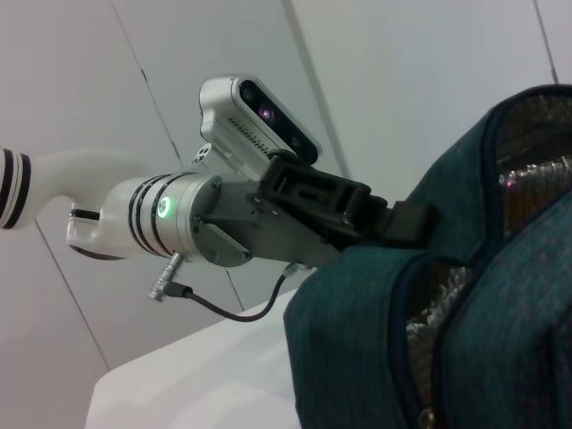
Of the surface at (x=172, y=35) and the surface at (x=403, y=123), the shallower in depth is the surface at (x=403, y=123).
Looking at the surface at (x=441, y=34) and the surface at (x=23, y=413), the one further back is the surface at (x=23, y=413).
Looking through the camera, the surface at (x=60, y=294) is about 139cm away.
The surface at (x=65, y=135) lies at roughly 133cm from the camera.
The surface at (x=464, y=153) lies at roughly 20cm from the camera.
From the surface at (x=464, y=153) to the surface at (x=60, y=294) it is 135cm.
